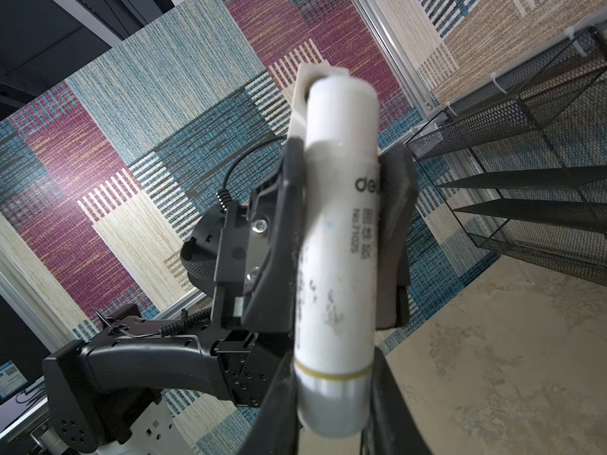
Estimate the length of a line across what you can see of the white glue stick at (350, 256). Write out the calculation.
True size ≈ 2.2 cm
Endpoints: (300, 255), (377, 258)
Size in the image = √((377 - 300)² + (258 - 255)²) = 77 px
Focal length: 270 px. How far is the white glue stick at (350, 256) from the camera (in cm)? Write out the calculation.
Distance = focal length × true size / size in the image = 270 × 2.2 / 77 = 7.7 cm
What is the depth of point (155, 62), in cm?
62.5
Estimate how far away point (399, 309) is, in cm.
14.2
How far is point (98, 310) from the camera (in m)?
0.635
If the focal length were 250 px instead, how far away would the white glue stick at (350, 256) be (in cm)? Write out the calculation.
Distance = focal length × true size / size in the image = 250 × 2.2 / 77 = 7.1 cm
